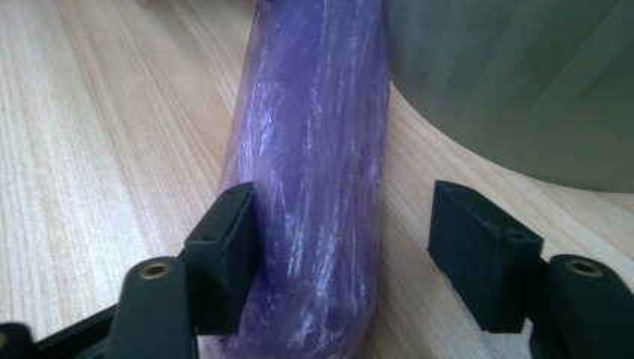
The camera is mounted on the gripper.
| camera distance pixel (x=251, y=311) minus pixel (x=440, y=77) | -4.3 cm. |
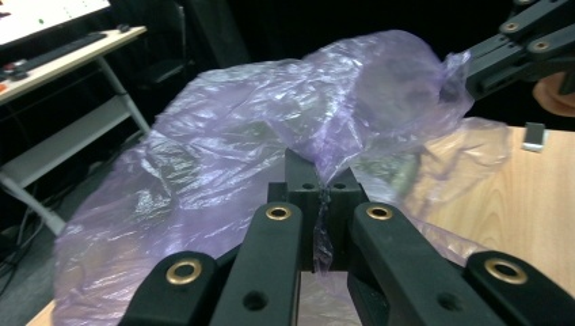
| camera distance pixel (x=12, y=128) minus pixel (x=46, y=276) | 20.5 cm. |
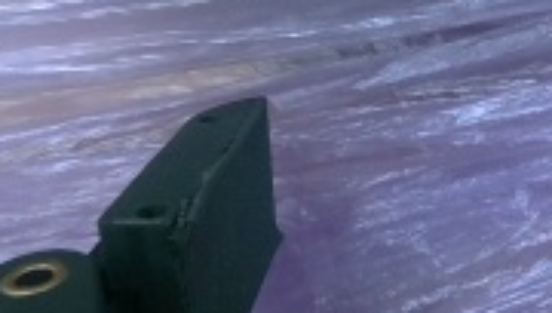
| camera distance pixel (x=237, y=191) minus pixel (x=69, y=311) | 2.3 cm. |
